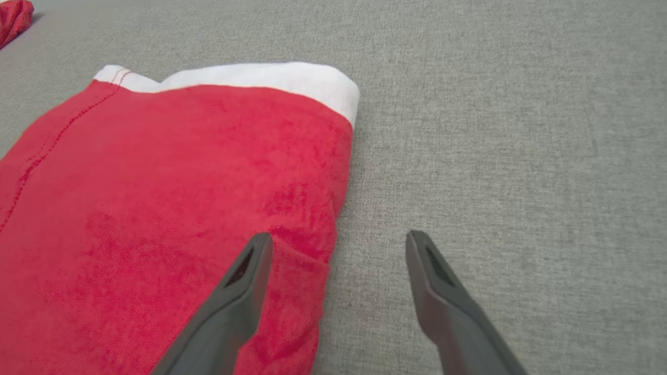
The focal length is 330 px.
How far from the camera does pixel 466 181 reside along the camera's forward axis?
0.459ft

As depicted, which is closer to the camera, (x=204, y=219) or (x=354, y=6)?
(x=204, y=219)

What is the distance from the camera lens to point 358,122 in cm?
16.8

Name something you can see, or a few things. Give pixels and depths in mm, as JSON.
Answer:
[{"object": "red garment", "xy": [140, 233], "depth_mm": 122}]

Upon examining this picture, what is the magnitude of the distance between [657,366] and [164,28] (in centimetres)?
34.4

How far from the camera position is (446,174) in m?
0.143

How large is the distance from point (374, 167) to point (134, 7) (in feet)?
1.015

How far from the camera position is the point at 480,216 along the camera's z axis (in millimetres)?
132

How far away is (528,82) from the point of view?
159mm

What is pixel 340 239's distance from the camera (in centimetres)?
14.0

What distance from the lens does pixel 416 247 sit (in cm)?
9.5

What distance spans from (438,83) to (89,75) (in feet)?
0.852

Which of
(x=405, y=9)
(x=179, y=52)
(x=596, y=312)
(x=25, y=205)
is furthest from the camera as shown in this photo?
(x=179, y=52)

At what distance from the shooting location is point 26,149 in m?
0.154

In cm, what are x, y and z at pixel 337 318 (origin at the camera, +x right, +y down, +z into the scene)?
(0.1, 5.0, 12.7)

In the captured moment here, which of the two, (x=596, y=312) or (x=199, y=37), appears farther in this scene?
(x=199, y=37)

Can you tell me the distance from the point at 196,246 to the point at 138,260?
0.023 metres

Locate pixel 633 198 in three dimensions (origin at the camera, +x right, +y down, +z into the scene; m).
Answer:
(0.114, 0.004, 0.124)
